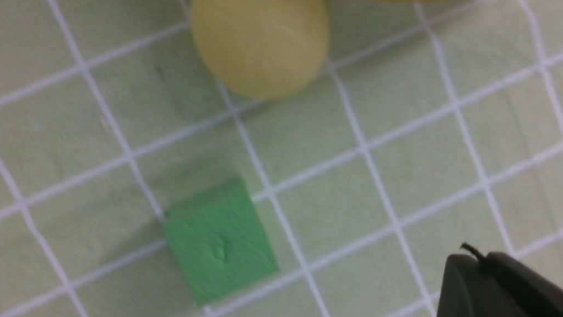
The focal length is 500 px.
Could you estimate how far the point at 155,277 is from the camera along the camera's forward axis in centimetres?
22.0

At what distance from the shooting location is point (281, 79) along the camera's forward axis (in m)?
0.193

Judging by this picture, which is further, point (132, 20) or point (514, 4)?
point (514, 4)

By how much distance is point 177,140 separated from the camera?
216 millimetres

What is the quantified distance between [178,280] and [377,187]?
0.328 feet

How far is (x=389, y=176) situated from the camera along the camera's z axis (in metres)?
0.232

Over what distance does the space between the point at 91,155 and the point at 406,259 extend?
15.1 cm

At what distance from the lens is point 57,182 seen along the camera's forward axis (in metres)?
0.210

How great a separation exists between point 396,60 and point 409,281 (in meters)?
0.104

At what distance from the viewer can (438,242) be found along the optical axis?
23.8 centimetres

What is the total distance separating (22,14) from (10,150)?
0.056 metres

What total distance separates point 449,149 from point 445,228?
0.038m

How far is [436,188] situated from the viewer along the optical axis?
236 mm

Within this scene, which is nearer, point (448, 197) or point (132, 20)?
point (132, 20)

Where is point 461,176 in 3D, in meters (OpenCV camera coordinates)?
(0.086, 0.008, 0.237)

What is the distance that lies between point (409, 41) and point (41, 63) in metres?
0.159

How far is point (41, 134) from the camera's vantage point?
20.8 cm

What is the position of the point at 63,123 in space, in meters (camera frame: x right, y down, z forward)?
(-0.091, -0.014, 0.209)

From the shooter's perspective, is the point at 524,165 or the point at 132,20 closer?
the point at 132,20

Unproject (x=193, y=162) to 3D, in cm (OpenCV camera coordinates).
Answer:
(-3.8, 0.2, 21.8)

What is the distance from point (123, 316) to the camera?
0.219 metres
